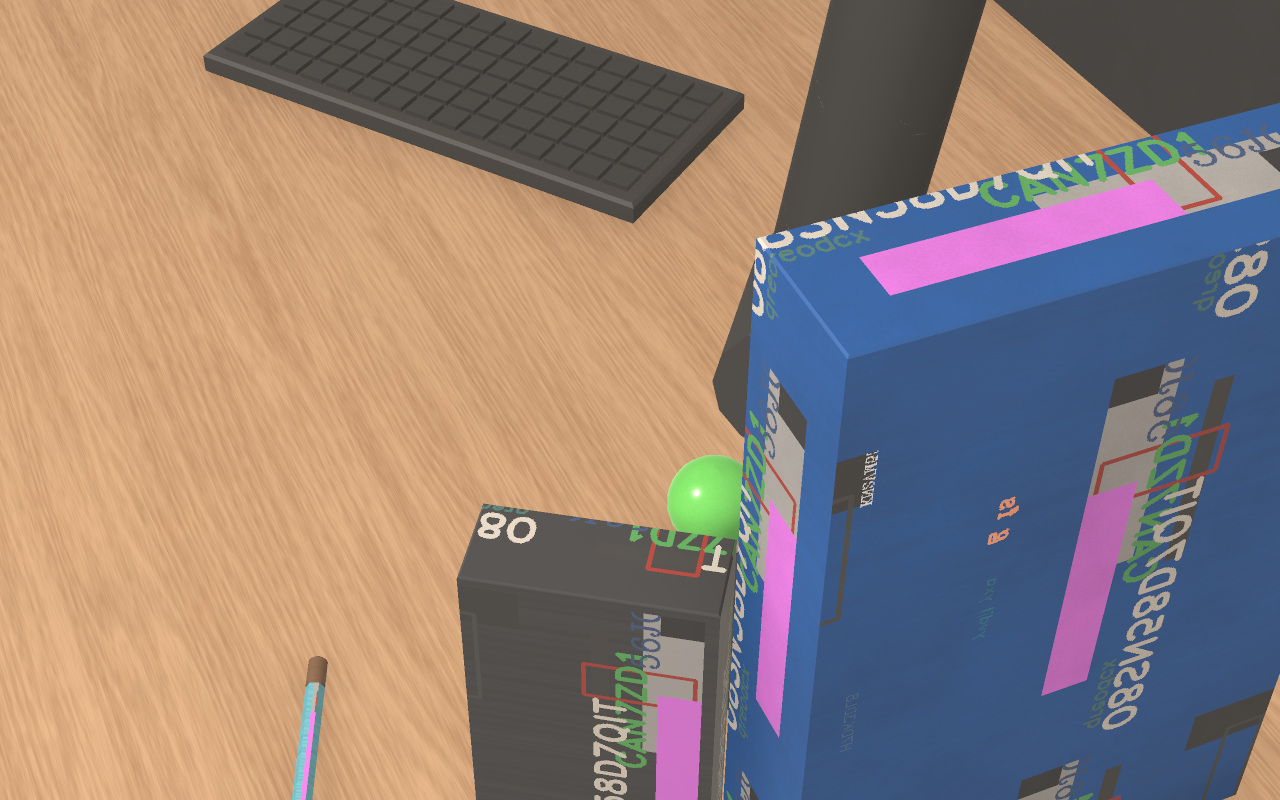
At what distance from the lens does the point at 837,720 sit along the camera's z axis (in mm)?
622

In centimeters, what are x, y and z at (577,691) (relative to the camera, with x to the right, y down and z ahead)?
(-2.1, 9.9, 64.9)

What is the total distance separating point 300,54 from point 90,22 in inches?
6.16

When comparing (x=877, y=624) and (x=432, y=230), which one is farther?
(x=432, y=230)

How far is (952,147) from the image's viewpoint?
1.11 m

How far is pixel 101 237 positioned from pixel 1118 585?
2.054ft

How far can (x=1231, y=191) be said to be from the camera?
1.856ft

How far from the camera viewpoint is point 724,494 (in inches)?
33.28

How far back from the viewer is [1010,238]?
548 mm

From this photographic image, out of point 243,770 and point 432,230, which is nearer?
point 243,770

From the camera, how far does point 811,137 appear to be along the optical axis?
62.6cm

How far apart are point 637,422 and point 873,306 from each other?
417 millimetres

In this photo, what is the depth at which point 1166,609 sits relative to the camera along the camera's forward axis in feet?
2.16

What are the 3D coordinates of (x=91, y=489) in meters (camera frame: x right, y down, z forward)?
(-0.258, 0.042, 0.900)

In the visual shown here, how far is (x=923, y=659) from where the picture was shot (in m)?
0.62

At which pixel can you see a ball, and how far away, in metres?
[707,497], 0.845 metres

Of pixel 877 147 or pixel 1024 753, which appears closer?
pixel 877 147

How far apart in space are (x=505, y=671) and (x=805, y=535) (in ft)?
0.43
